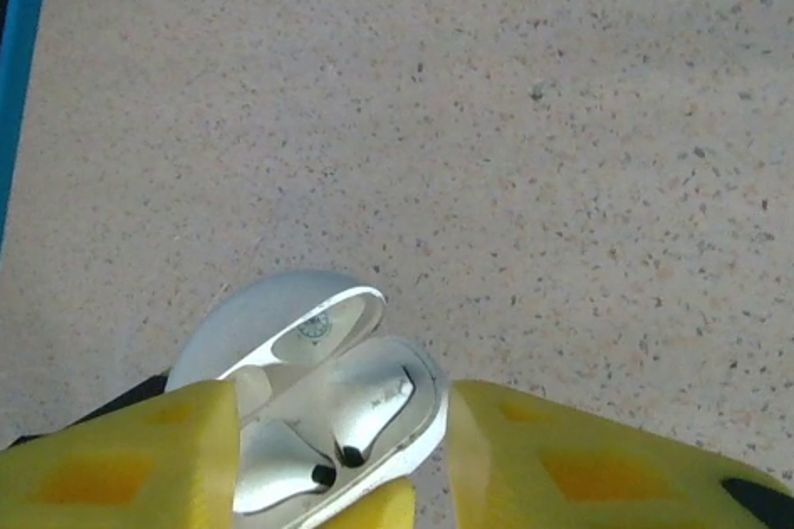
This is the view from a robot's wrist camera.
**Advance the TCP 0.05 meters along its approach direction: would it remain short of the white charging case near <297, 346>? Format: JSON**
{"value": false}

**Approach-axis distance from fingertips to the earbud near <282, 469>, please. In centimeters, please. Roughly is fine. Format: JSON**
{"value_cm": 1}

